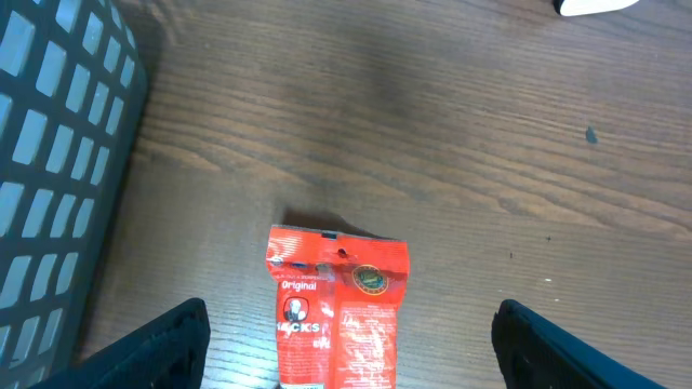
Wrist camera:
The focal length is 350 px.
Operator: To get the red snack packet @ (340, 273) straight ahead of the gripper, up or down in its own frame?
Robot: down
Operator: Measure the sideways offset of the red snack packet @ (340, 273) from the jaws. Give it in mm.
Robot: 6 to the left
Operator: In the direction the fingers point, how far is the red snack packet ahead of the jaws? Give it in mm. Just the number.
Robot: 133
